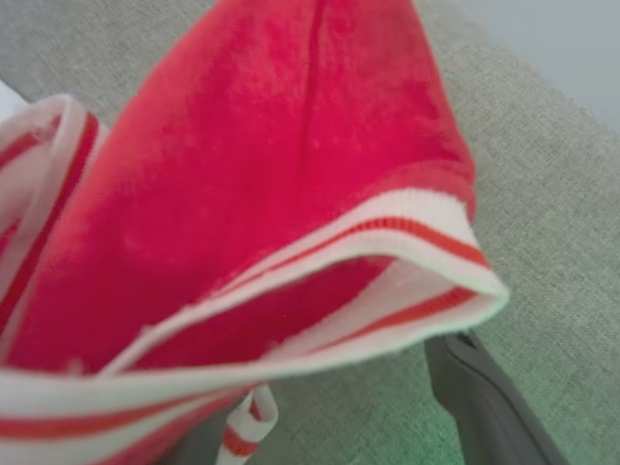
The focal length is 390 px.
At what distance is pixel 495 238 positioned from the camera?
141 mm

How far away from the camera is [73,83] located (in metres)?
0.156

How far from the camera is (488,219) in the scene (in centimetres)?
14.3

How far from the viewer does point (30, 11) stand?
16.9 cm

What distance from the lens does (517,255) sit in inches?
5.41

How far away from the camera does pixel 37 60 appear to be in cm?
16.0

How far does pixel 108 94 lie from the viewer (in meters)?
0.153
